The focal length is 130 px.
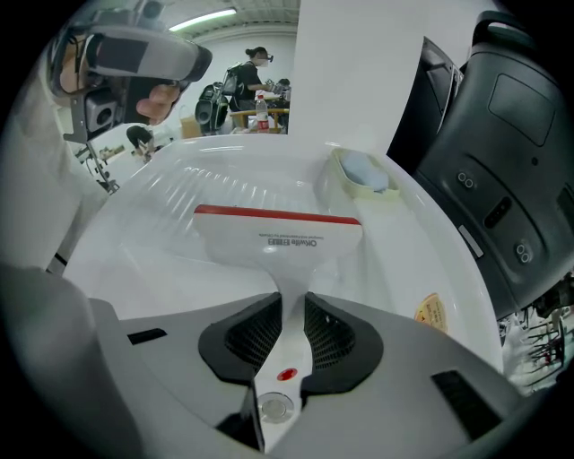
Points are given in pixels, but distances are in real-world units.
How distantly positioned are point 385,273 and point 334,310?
0.062 m

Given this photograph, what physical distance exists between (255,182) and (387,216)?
213mm

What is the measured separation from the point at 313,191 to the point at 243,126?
91.5cm

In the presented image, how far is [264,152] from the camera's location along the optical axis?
22.0 cm

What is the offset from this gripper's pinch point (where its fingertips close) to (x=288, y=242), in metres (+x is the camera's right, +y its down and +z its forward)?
(0.005, -0.042, 0.001)

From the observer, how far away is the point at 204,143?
0.715 ft

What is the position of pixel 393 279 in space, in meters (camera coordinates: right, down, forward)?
(0.088, 0.044, 0.097)

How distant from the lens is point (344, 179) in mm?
158

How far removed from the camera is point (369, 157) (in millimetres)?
207

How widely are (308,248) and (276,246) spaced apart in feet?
0.084

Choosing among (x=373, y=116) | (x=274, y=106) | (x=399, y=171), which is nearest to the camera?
(x=399, y=171)

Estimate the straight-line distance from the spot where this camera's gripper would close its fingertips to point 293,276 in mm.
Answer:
16

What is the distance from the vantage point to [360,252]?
129mm

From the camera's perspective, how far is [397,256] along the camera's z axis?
108 mm

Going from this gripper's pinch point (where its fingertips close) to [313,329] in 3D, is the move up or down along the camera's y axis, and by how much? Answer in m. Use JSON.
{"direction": "down", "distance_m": 0.025}

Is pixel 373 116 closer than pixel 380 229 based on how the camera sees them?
No

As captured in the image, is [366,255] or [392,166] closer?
[366,255]

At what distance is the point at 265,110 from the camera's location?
60.6 centimetres

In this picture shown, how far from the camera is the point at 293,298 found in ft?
0.347

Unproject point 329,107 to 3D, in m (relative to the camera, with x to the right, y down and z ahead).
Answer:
(0.073, -0.231, 0.201)

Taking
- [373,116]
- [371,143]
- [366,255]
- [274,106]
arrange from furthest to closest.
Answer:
[274,106], [371,143], [373,116], [366,255]

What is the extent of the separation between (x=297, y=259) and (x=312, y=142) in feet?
0.762

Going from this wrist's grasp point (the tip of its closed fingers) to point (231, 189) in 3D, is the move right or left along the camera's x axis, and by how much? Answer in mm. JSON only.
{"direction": "left", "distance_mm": 94}

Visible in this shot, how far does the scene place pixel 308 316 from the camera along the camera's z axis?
0.319 ft

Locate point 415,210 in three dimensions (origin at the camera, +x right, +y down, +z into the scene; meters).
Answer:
(0.153, -0.023, 0.132)

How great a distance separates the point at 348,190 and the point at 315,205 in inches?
2.91

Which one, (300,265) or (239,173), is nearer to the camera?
(300,265)
